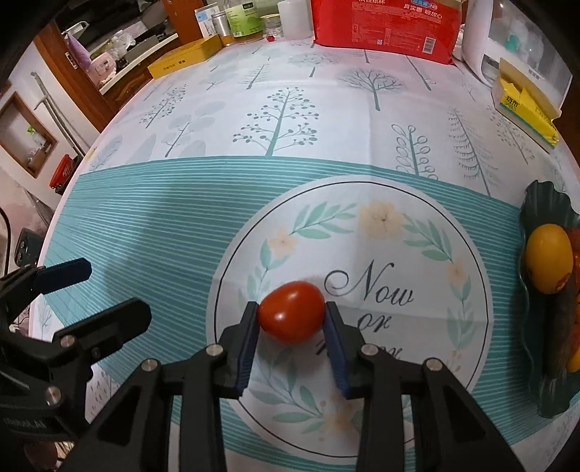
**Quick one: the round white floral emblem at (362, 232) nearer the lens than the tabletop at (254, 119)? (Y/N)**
Y

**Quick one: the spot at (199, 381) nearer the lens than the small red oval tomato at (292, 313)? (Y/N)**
Y

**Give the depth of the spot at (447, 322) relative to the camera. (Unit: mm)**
110

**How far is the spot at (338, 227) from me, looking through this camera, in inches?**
5.7

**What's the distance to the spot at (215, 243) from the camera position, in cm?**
15.3

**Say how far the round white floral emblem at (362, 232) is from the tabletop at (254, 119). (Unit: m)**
0.162

